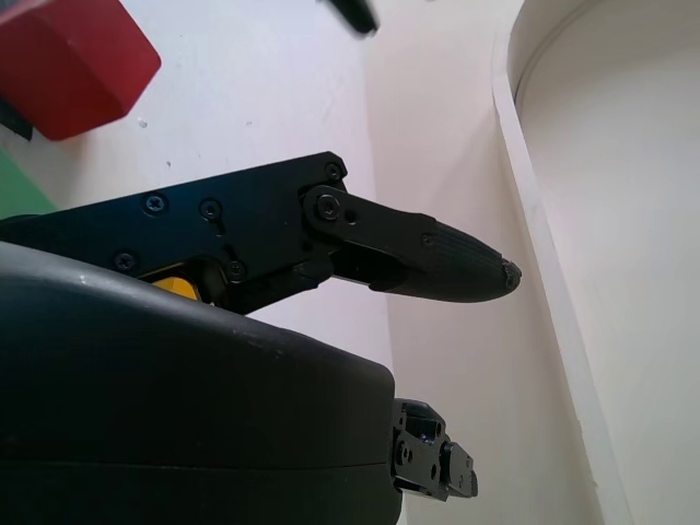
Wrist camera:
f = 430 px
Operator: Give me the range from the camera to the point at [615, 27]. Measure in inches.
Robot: 23.0 inches
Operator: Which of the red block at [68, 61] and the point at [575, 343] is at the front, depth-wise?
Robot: the red block at [68, 61]
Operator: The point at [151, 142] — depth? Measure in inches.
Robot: 10.7 inches
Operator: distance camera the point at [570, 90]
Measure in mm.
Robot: 600 millimeters
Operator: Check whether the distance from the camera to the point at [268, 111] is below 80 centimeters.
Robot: yes
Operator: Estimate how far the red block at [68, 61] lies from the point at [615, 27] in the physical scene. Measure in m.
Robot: 0.669 meters
